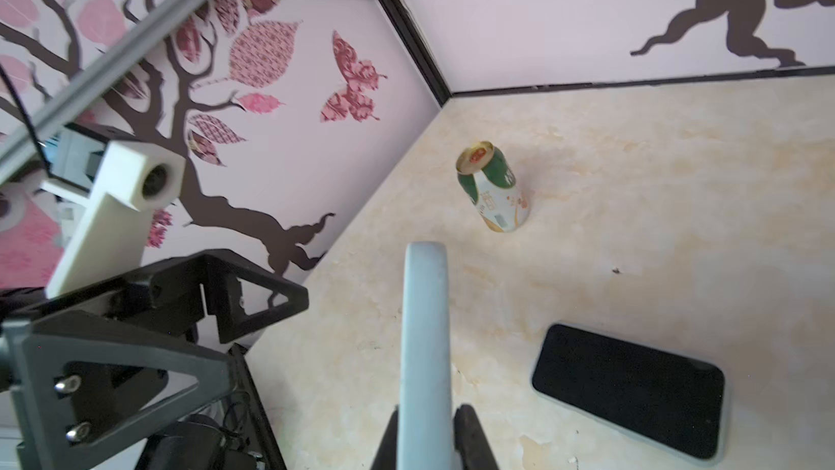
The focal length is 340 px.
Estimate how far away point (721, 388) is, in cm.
26.4
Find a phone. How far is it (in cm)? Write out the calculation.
Position in the image: (655, 392)
Edge pixels: (621, 427), (648, 347)
Span in pixels = sqrt((648 - 621)**2 + (427 - 347)**2) = 84 px
True span ~ 7.0 cm
Distance = focal length * true span / span in pixels = 340 * 7.0 / 84 = 28.3 cm
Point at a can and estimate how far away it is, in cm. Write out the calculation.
Position in the image: (486, 178)
Edge pixels: (470, 147), (513, 230)
Span in pixels = sqrt((513 - 470)**2 + (230 - 147)**2) = 93 px
True span ~ 12.1 cm
Distance = focal length * true span / span in pixels = 340 * 12.1 / 93 = 44.2 cm
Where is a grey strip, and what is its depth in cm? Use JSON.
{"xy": [164, 14], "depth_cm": 53.9}
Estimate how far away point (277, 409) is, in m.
0.54
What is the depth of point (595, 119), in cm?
53.1
